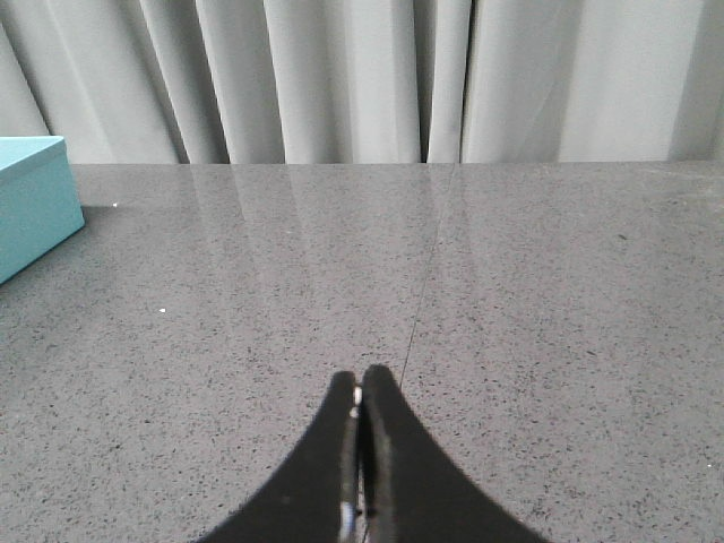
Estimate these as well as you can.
Estimate the distance between the camera and the surface at x=55, y=255. [centimeters] Reply in plain English.
Close to 58.6 cm.
What is the depth value of the surface at x=533, y=151 in centimeters? Reply in plain English.
The surface at x=533, y=151 sits about 69.0 cm away.
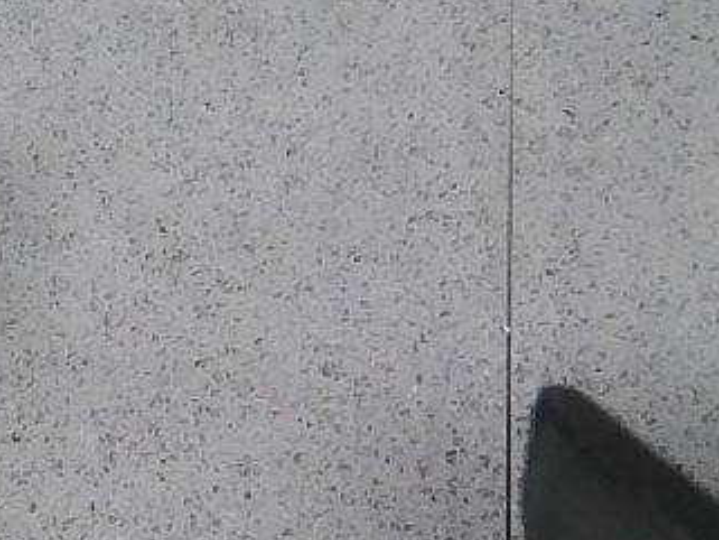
Estimate the distance between the camera and the surface at x=449, y=140. [centimeters] Reply in plain English.
Close to 38.0 cm.
What is the depth value of the surface at x=442, y=415 in centimeters? Reply in plain English.
The surface at x=442, y=415 sits about 34.6 cm away.
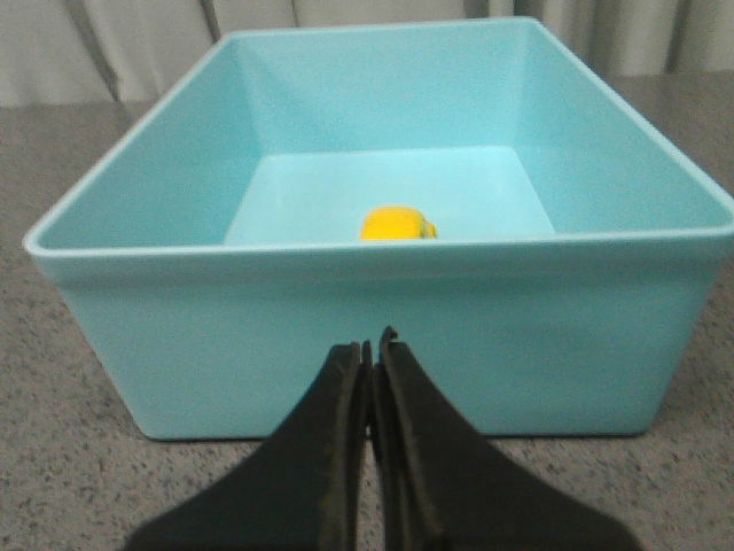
Estimate the distance between the camera and the surface at x=37, y=450. [centimeters] Reply in plain English.
Close to 24.5 cm.
What is the depth value of the surface at x=549, y=347 in centimeters? Reply in plain English.
The surface at x=549, y=347 sits about 20.2 cm away.
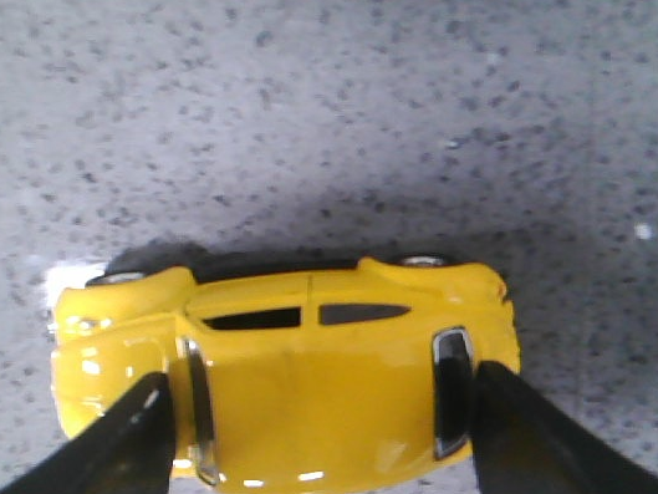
Estimate the distance between the camera and the surface at x=598, y=441. [centimeters] Reply in plain English.
Close to 8.6 cm.
What is the depth value of the surface at x=279, y=326 in centimeters? Reply in plain English.
The surface at x=279, y=326 sits about 11.8 cm away.
